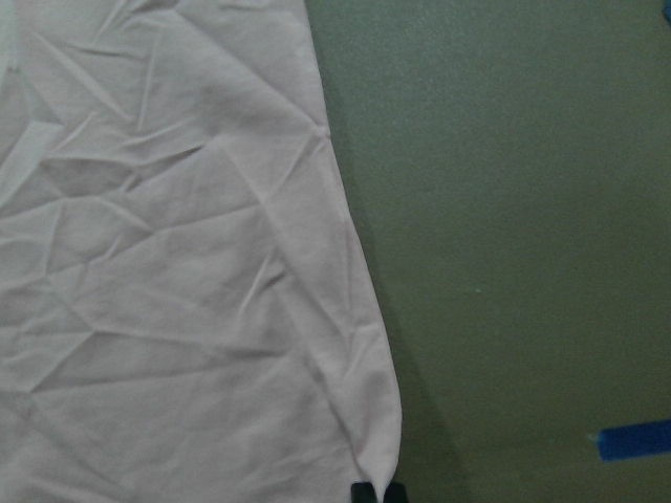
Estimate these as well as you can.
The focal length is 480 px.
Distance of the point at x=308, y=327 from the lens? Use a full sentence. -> The estimated depth of the point at x=308, y=327 from the camera is 16.8 cm.
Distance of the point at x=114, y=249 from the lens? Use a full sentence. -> The estimated depth of the point at x=114, y=249 from the camera is 17.7 cm.
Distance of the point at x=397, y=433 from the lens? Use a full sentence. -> The estimated depth of the point at x=397, y=433 from the camera is 15.7 cm.
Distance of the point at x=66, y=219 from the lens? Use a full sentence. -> The estimated depth of the point at x=66, y=219 from the camera is 18.0 cm.
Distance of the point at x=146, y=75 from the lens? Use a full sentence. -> The estimated depth of the point at x=146, y=75 from the camera is 18.4 cm.
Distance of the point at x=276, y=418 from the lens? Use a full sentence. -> The estimated depth of the point at x=276, y=418 from the camera is 16.5 cm.
